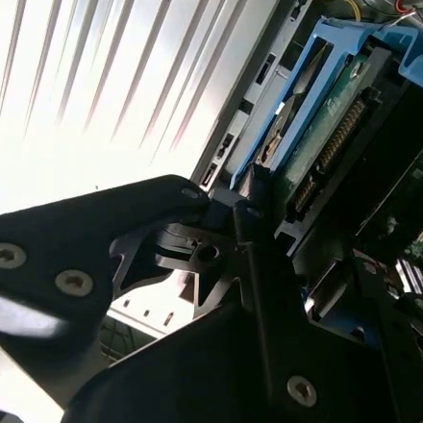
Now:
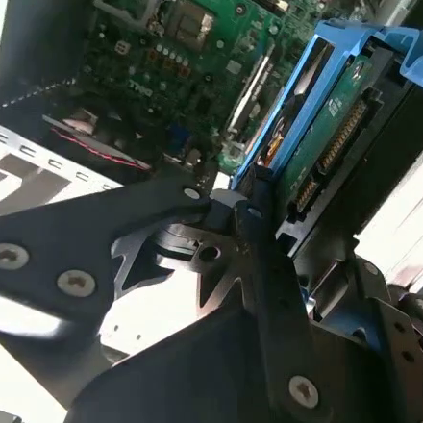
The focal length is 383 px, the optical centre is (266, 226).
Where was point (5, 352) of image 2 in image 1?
on the gripper
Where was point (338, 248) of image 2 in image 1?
moved
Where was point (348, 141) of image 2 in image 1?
moved
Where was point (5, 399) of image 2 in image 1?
on the gripper
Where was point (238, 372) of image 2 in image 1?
on the gripper
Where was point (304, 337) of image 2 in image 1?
on the gripper
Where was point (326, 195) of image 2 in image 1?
moved
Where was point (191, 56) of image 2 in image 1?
hidden
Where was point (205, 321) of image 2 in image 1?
on the gripper
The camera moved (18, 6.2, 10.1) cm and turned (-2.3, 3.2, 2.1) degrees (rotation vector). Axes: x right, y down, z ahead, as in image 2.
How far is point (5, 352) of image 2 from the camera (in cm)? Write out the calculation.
Match in image 1: it moves with the camera, so can't triangulate
Depth by eye ≈ 6.2 cm
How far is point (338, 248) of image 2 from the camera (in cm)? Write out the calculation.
Match in image 1: it moved, so can't triangulate
Depth by eye ≈ 12.8 cm
